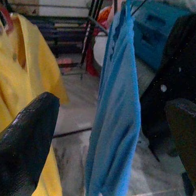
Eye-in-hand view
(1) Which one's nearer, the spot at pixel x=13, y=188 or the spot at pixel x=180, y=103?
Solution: The spot at pixel x=13, y=188
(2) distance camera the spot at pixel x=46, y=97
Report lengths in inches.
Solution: About 3.5 inches
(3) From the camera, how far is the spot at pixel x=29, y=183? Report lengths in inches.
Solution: About 2.7 inches
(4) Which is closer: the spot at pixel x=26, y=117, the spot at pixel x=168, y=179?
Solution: The spot at pixel x=26, y=117
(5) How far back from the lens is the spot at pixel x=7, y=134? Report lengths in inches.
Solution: About 2.5 inches
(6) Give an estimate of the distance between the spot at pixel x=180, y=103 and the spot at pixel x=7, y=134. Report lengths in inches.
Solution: About 3.4 inches
